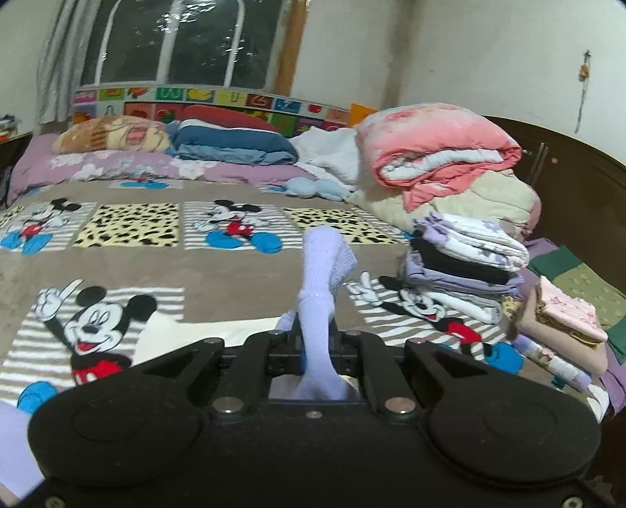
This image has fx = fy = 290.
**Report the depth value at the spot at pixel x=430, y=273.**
54.9 cm.

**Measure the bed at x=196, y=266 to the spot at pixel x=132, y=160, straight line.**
77.7 cm.

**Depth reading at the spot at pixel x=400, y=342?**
44.4 cm.

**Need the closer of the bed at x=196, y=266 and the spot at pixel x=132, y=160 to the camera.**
The bed at x=196, y=266.

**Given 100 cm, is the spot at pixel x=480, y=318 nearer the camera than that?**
Yes.

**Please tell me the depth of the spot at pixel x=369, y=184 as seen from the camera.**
107.9 cm.

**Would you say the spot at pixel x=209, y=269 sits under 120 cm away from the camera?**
Yes.

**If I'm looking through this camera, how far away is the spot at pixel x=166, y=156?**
103.8 cm.

